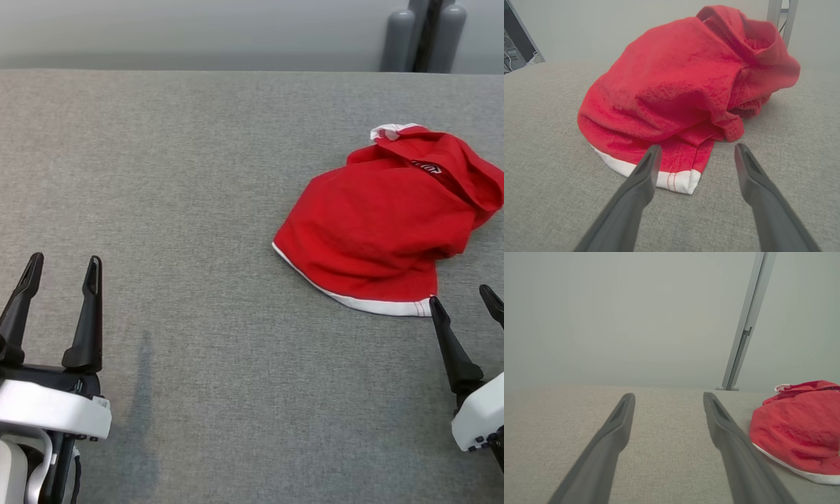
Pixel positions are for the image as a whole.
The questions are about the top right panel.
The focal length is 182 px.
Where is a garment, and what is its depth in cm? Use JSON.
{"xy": [680, 82], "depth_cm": 11.8}
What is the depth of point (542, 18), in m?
0.677
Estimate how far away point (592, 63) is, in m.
0.401
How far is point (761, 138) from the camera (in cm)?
16.5
